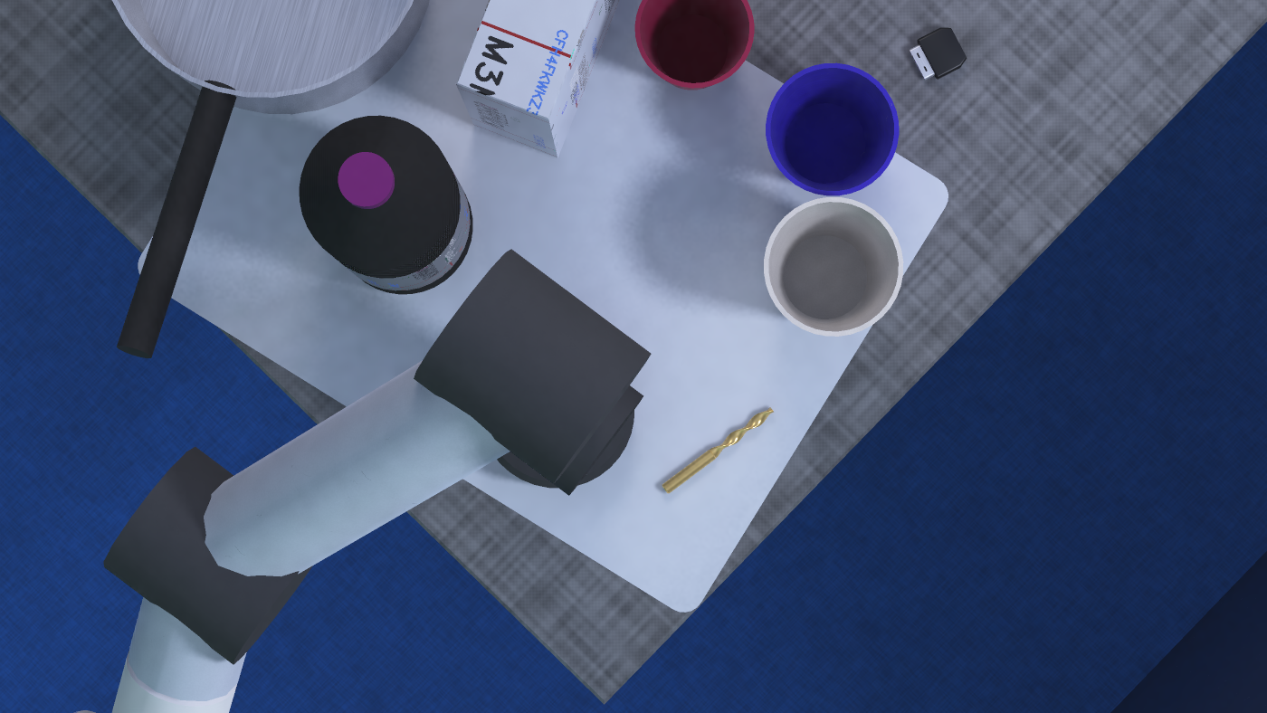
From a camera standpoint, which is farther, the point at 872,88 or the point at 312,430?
the point at 872,88

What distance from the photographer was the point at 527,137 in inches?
84.39

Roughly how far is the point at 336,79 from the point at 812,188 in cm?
29.7

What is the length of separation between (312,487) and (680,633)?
127.2cm

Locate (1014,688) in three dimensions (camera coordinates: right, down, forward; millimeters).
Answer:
(316, 275, 2876)

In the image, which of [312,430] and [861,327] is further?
[861,327]

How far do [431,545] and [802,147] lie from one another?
0.788 meters

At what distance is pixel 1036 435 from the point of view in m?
2.885

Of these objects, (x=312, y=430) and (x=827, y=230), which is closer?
(x=312, y=430)

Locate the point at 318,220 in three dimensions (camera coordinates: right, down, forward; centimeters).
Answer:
(-17.8, -7.7, 195.8)

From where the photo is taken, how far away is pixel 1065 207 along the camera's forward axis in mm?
2206

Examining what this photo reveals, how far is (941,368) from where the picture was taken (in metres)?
2.888

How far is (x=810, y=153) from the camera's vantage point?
2203 mm

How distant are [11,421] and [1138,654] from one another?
37.70 inches

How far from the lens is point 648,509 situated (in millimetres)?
2198

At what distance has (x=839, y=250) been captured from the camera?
2.201 meters

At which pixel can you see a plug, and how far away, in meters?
(938, 53), 2.201 meters

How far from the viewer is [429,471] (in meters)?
1.604
